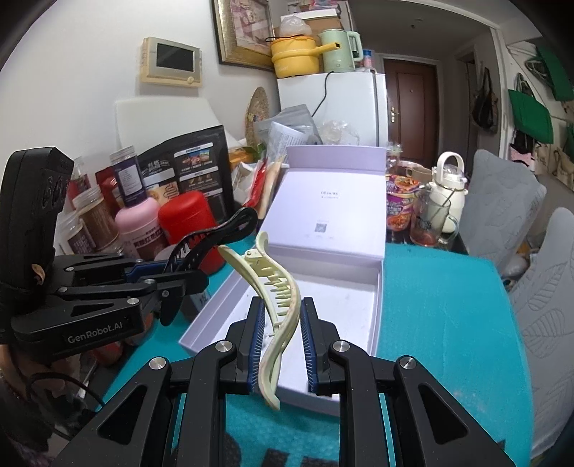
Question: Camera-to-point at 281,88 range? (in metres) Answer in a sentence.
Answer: The camera is separated from the point at 281,88 by 0.866 m.

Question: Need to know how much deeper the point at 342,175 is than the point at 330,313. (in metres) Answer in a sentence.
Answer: How much farther the point at 342,175 is than the point at 330,313 from the camera: 0.129 m.

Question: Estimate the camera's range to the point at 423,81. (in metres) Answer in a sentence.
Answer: The camera sees the point at 423,81 at a depth of 2.238 m.

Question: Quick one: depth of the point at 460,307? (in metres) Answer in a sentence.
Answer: Relative to the camera, the point at 460,307 sits at a depth of 0.261 m.

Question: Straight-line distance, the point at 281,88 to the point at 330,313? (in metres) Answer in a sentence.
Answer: Measured point to point, the point at 281,88 and the point at 330,313 are 1.014 m apart.

